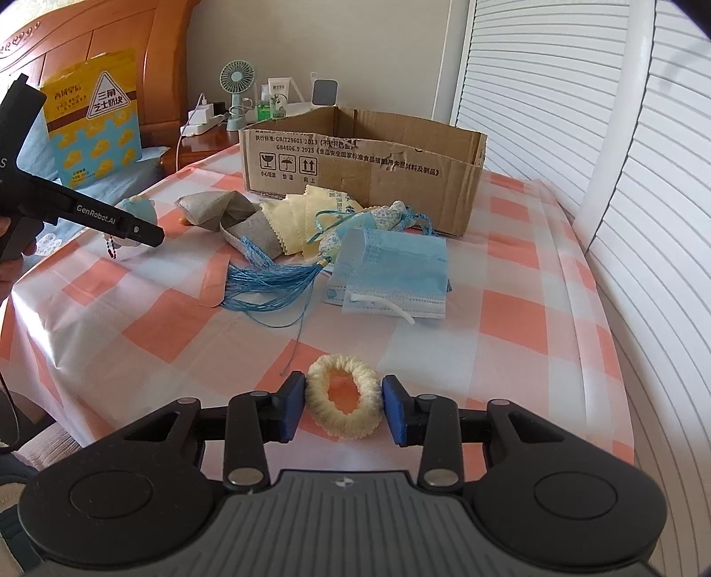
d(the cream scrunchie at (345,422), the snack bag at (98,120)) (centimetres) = 83.6
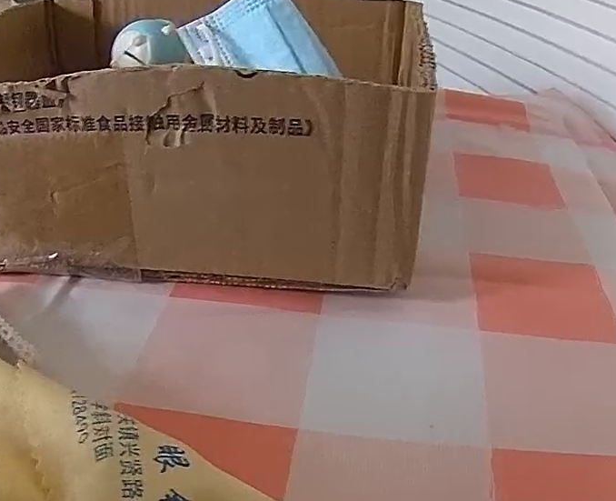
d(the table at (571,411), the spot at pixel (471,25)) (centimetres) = 54.5
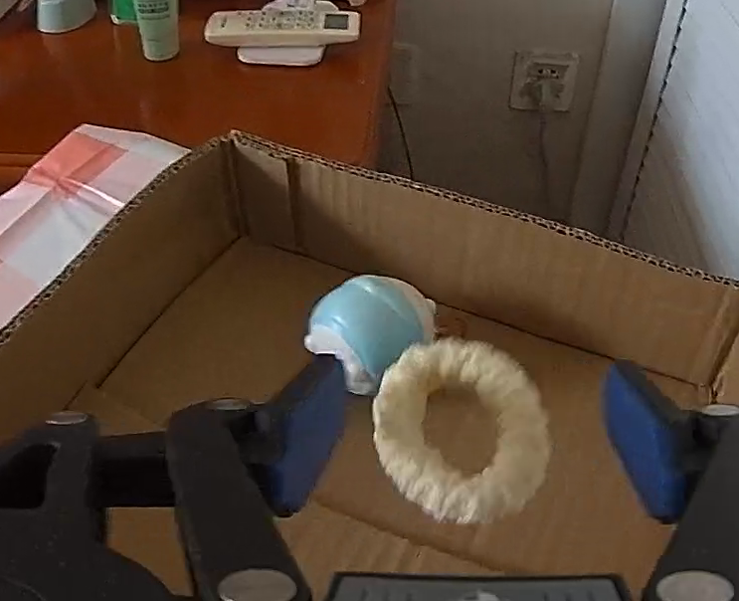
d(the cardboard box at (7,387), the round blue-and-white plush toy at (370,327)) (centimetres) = 13.9
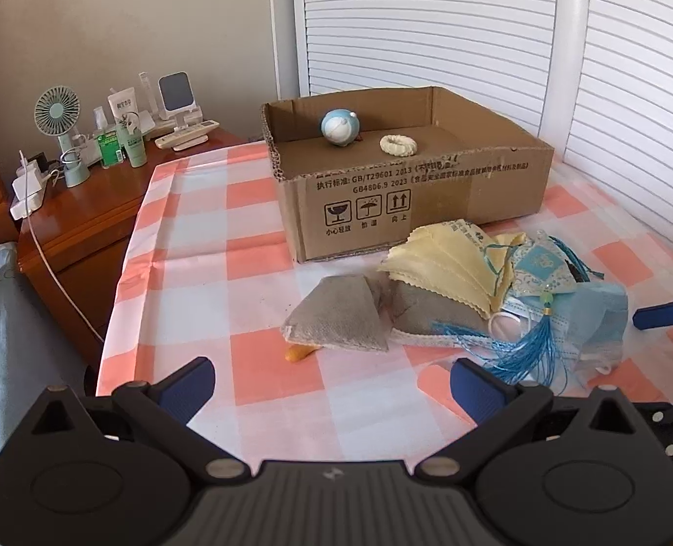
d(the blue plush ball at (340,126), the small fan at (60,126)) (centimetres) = 56.0
